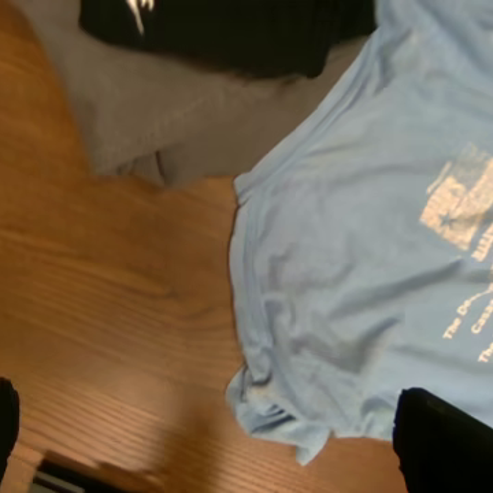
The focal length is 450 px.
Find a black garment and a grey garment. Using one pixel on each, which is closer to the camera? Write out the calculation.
Black garment: at (267, 39), depth ≈ 28.1 cm
Grey garment: at (182, 122), depth ≈ 32.5 cm
Depths: 28.1 < 32.5
Answer: black garment
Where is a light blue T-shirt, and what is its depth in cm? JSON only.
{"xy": [437, 251], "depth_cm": 40.6}
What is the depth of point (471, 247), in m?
0.405
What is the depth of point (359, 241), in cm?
40.8
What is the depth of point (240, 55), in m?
0.288
